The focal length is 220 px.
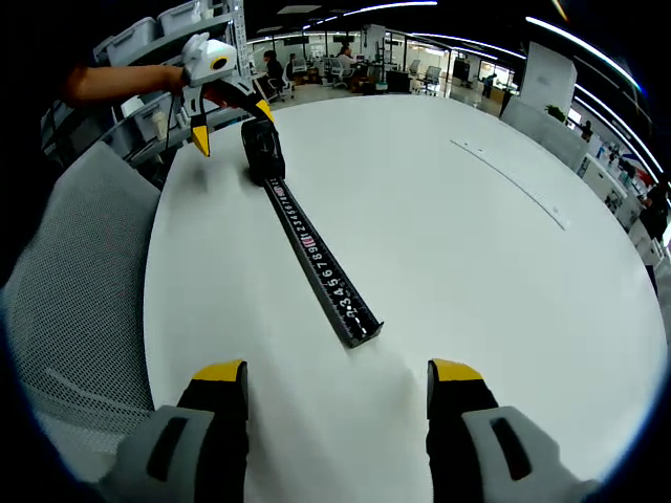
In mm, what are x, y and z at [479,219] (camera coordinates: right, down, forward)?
(173, -49, 231)

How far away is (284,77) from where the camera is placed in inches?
121.95

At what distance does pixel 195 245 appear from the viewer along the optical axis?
21.7 centimetres

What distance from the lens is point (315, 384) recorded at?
136 mm

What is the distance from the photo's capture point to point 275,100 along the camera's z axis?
3.328 m

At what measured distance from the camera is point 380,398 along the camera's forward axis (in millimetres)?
128

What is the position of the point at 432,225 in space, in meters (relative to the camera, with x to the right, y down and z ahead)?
(0.101, -0.036, 0.224)

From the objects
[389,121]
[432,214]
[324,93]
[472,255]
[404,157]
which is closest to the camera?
[472,255]

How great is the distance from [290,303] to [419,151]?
329 mm

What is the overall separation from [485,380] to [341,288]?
0.462 feet

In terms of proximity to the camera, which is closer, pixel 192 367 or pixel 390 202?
pixel 192 367

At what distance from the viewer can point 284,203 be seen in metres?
0.240

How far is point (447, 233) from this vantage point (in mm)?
217

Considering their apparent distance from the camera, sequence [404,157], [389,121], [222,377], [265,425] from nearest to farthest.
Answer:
[222,377]
[265,425]
[404,157]
[389,121]

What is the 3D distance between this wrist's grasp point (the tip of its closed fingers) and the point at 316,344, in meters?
0.035

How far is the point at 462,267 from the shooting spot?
19.0 cm

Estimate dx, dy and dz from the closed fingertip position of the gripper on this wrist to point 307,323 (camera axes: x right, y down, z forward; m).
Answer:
(-0.028, -0.013, 0.039)

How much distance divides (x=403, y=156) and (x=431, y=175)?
63mm

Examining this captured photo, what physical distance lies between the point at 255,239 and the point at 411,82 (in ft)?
18.662

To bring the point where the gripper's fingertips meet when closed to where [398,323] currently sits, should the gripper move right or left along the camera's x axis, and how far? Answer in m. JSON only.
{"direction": "right", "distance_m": 0.042}

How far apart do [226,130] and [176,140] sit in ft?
1.896

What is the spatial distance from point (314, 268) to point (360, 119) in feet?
1.404

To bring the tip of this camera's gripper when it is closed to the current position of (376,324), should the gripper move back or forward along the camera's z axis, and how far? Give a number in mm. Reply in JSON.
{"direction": "forward", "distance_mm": 22}

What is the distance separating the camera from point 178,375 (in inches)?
5.14

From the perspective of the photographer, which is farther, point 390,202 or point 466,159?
point 466,159

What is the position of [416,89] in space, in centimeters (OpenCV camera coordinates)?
(179.9, -395.2, 380.3)

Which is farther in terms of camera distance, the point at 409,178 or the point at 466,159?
the point at 466,159
